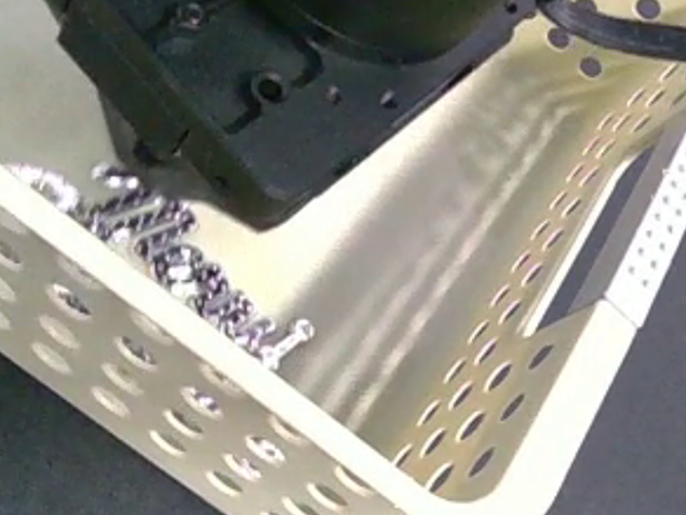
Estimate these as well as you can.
Can you tell how far the surface at x=602, y=83 is from the camera?
A) 24 in
B) 12 in
B)

depth from camera for the surface at x=574, y=513
A) 44 in
B) 5 in
C) 10 in
D) 21 in
C)

nearer the camera? the surface at x=473, y=415 or the surface at x=175, y=135
A) the surface at x=473, y=415
B) the surface at x=175, y=135
B)

Camera distance of the surface at x=576, y=189?
A) 3 in
B) 5 in
C) 11 in
C)

Which object lies further away from the lens, the surface at x=424, y=142 or the surface at x=81, y=304?
A) the surface at x=81, y=304
B) the surface at x=424, y=142
B)

